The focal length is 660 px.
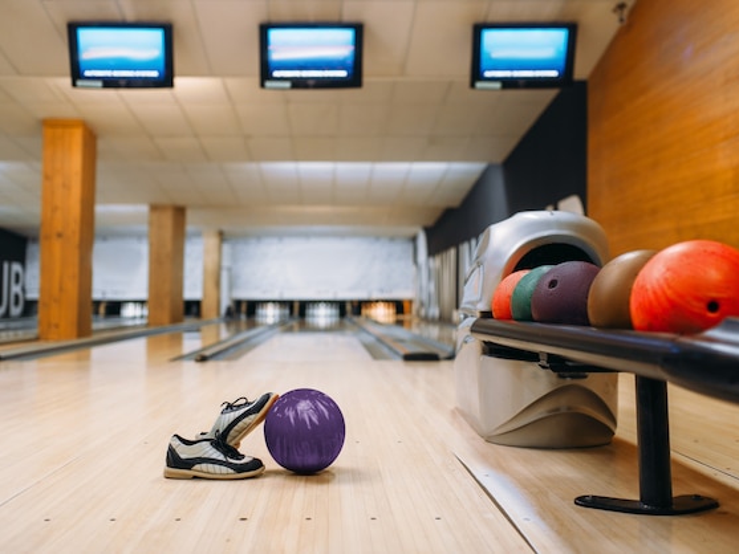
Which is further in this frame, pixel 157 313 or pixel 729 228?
pixel 157 313

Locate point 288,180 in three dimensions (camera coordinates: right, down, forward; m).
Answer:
(-1.09, -1.30, 8.98)

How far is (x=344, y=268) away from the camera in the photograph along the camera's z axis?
16314 mm

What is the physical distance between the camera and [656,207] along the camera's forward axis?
12.7 ft

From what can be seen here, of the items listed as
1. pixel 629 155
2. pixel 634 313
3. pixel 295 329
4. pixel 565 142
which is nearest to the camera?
pixel 634 313

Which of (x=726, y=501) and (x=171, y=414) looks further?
(x=171, y=414)

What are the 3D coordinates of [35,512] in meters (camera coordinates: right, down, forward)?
(-0.70, 0.49, 1.40)

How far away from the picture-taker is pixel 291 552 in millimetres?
1178

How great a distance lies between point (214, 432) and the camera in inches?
69.2

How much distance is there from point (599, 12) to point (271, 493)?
3.89 m

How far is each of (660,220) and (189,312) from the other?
1471 centimetres

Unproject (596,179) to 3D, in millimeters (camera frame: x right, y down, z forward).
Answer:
(1652, -710, 4786)

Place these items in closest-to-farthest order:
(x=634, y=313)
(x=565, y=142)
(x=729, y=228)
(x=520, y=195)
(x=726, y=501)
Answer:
(x=634, y=313) < (x=726, y=501) < (x=729, y=228) < (x=565, y=142) < (x=520, y=195)

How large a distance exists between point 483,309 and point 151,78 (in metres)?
3.16

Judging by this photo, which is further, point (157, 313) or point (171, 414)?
point (157, 313)

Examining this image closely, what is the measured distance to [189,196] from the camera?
32.4 feet

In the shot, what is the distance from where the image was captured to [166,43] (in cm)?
436

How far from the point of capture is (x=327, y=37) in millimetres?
4343

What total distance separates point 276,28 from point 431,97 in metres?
1.68

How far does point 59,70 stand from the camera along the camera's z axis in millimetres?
4842

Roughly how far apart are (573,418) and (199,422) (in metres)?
1.30

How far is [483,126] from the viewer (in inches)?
249

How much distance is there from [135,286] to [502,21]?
13753mm
